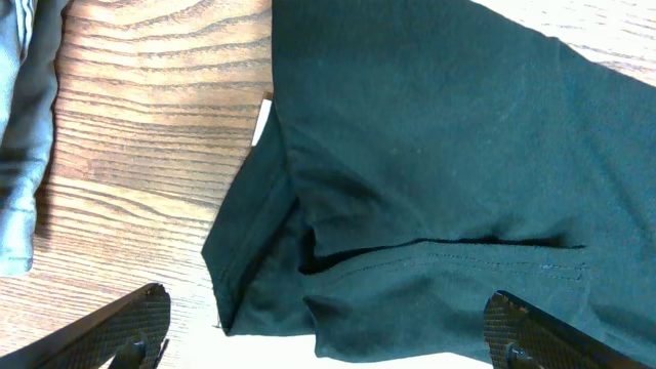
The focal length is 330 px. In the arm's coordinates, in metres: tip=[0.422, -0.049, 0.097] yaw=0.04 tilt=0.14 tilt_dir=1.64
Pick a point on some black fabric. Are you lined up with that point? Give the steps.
Black fabric: pixel (445, 178)
Where the gripper would land: (328, 194)
Offset right in the picture ≈ 0.062 m
Offset up in the picture ≈ 0.011 m
Picture right, in the arm's axes = (cos(yaw), sin(yaw)) = (cos(0.04), sin(0.04)) = (0.999, 0.040)
Picture up, in the arm's axes = (-sin(yaw), cos(yaw)) = (-0.040, 0.999)
Move = offset right * picture right + offset up * picture up = 0.062 * (0.999, 0.040) + 0.011 * (-0.040, 0.999) = (0.061, 0.013) m
Target = tip + move = (0.422, -0.049) + (0.061, 0.013) = (0.483, -0.036) m
Distance to move = sqrt(0.061^2 + 0.013^2) = 0.062 m
Lined up (within 0.02 m)? 0.062 >= 0.02, so no
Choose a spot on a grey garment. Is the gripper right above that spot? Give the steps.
Grey garment: pixel (26, 155)
Where the gripper would land: (328, 194)
Offset right in the picture ≈ -0.163 m
Offset up in the picture ≈ 0.021 m
Picture right, in the arm's axes = (cos(yaw), sin(yaw)) = (cos(0.04), sin(0.04)) = (0.999, 0.040)
Picture up, in the arm's axes = (-sin(yaw), cos(yaw)) = (-0.040, 0.999)
Move = offset right * picture right + offset up * picture up = -0.163 * (0.999, 0.040) + 0.021 * (-0.040, 0.999) = (-0.164, 0.014) m
Target = tip + move = (0.422, -0.049) + (-0.164, 0.014) = (0.258, -0.035) m
Distance to move = sqrt((-0.164)^2 + 0.014^2) = 0.165 m
Lined up (within 0.02 m)? 0.165 >= 0.02, so no
